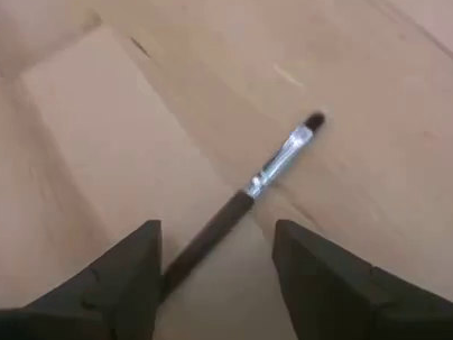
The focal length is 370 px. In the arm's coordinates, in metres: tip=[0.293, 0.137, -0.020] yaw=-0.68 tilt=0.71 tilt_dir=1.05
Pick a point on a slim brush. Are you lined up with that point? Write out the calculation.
Slim brush: at (264, 183)
Where the gripper would land if lowered straight down: (222, 235)
Error right in the picture ≈ 0.013 m
Error up in the picture ≈ 0.016 m
Picture right, in the arm's axes = (cos(yaw), sin(yaw)) = (cos(-0.68), sin(-0.68)) = (0.778, -0.629)
Picture up, in the arm's axes = (-sin(yaw), cos(yaw)) = (0.629, 0.778)
Move = error right × picture right + error up × picture up = 0.013 × (0.778, -0.629) + 0.016 × (0.629, 0.778) = (0.020, 0.004) m
New position = tip + move = (0.293, 0.137) + (0.020, 0.004) = (0.313, 0.141) m
Length of the move = √(0.020² + 0.004²) = 0.02040 m
Lined up (within 0.02 m)? 0.02040 ≥ 0.02, so no
